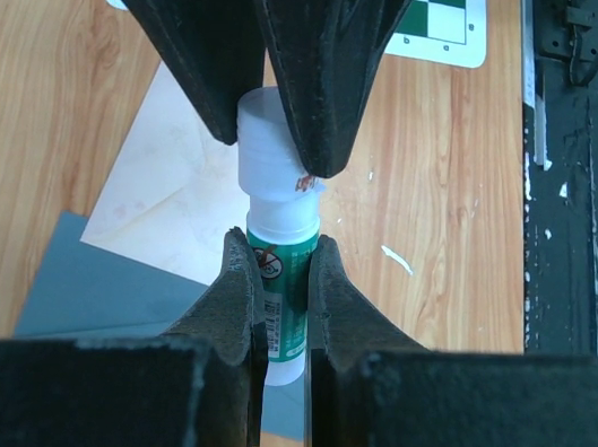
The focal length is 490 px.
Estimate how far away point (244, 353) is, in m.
0.07
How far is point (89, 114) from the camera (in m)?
0.38
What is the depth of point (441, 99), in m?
0.43
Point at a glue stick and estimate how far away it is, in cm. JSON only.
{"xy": [280, 187], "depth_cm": 11.1}
